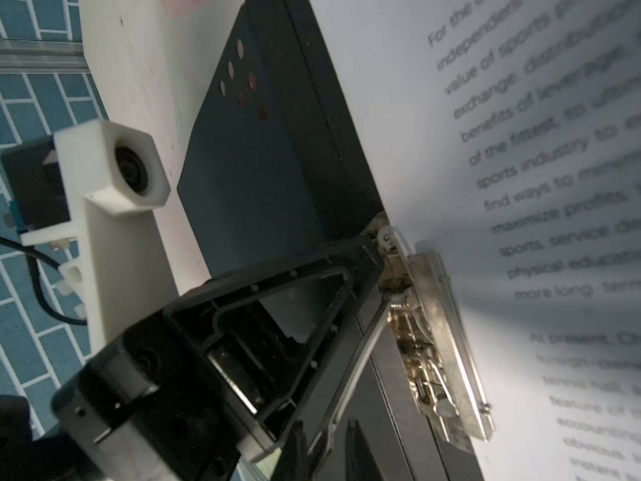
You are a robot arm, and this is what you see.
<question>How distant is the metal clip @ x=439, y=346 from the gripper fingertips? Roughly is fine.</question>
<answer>Looks like 5 centimetres.</answer>
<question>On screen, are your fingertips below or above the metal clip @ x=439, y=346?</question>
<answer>In the image, the fingertips are below the metal clip @ x=439, y=346.</answer>
